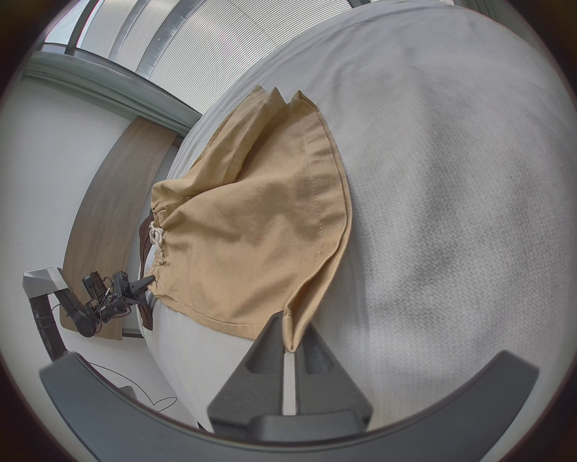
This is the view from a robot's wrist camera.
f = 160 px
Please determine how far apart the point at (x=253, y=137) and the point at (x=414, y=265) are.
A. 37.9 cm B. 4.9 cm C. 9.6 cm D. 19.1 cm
D. 19.1 cm
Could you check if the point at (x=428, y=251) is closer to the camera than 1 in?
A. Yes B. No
B. No
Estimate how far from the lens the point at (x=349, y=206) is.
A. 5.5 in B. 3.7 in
B. 3.7 in
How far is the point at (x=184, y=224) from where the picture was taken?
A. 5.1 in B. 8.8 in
B. 8.8 in
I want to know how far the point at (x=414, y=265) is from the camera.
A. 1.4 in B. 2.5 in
B. 2.5 in
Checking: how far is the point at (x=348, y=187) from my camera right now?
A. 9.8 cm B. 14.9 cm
A. 9.8 cm
